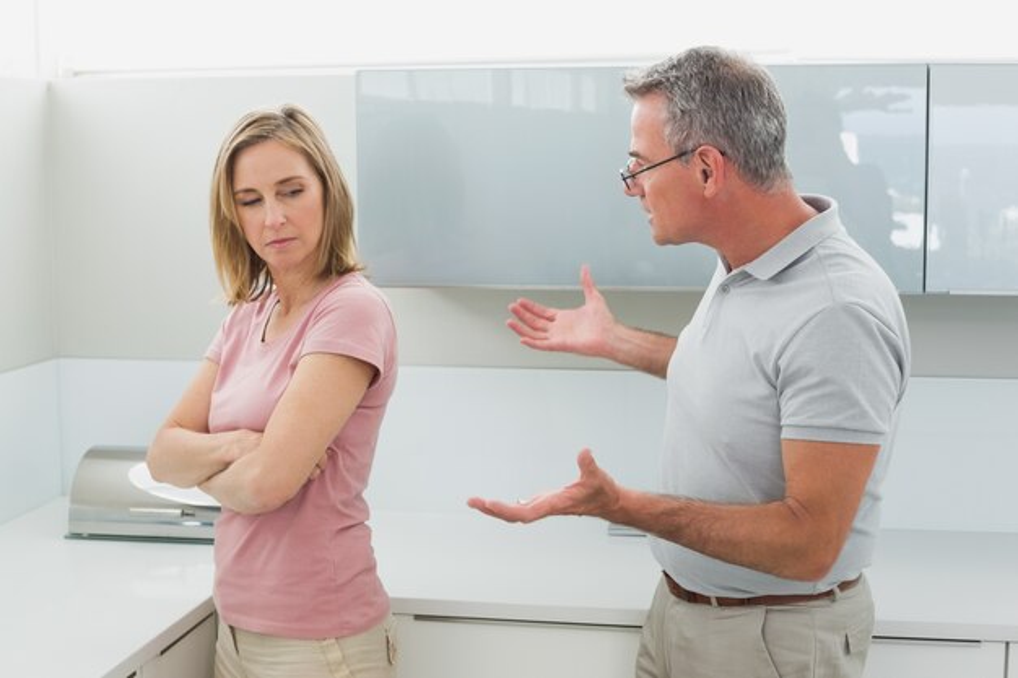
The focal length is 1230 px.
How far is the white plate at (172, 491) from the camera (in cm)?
255.9
